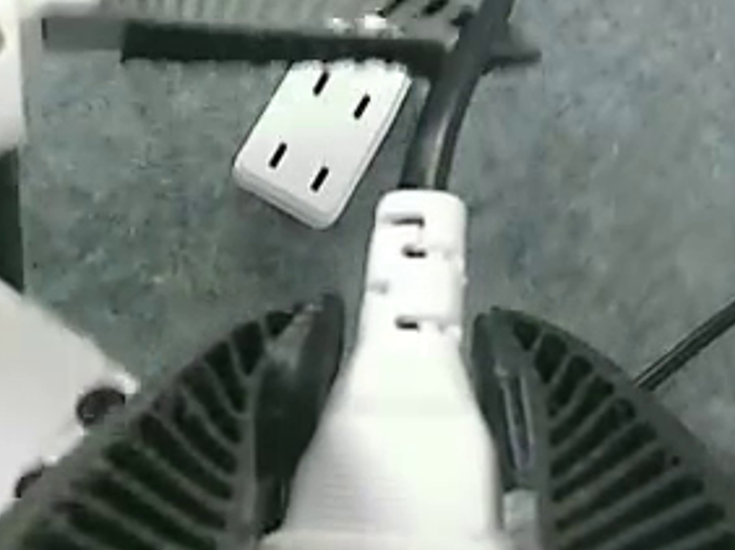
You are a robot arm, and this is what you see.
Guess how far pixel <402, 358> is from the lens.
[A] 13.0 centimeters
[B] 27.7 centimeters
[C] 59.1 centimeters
[A] 13.0 centimeters

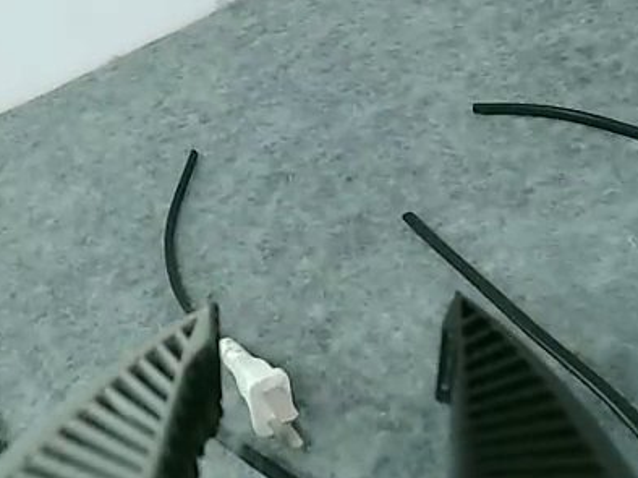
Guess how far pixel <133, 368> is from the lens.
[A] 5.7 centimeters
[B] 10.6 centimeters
[B] 10.6 centimeters

